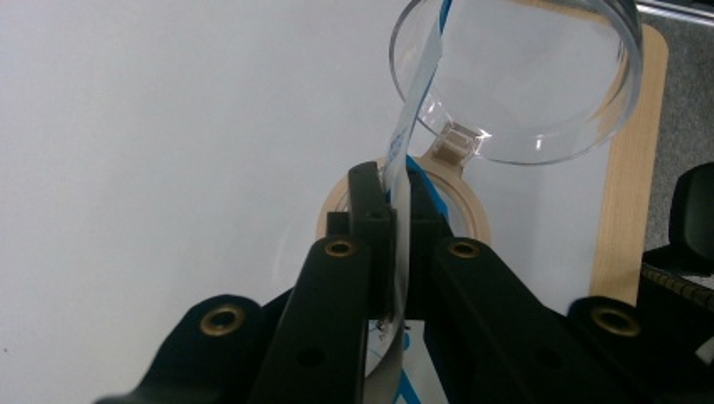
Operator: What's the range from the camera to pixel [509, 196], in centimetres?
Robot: 26.6 cm
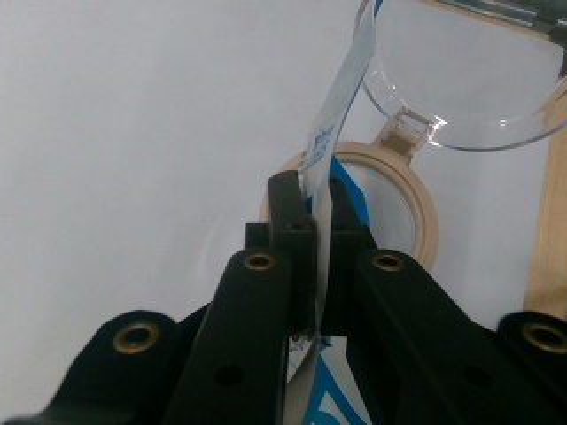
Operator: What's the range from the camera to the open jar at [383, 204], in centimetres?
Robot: 19.4 cm
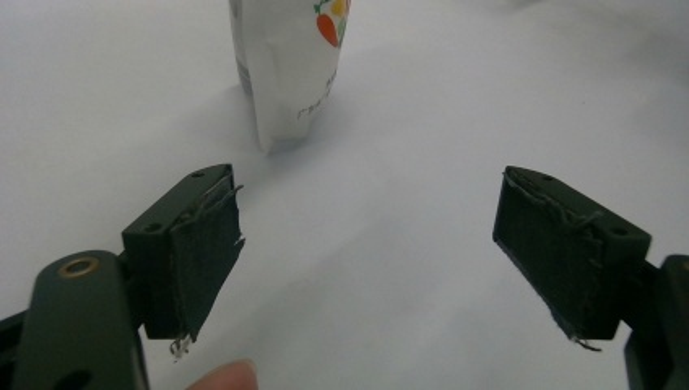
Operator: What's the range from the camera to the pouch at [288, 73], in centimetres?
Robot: 15.7 cm
